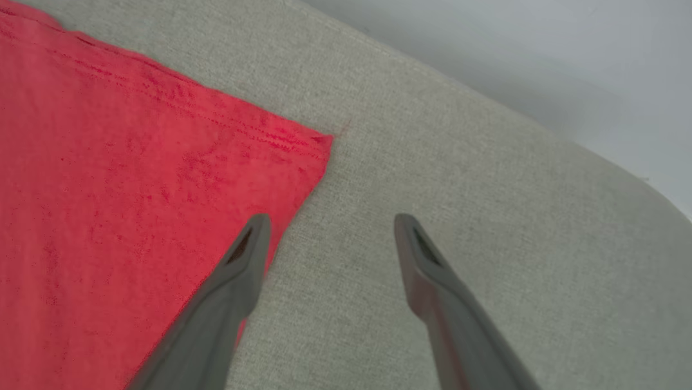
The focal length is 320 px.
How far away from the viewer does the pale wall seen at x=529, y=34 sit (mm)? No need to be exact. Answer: 324 mm
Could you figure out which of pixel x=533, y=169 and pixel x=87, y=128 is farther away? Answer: Pixel x=533, y=169
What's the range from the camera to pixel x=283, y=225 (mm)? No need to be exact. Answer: 176 mm
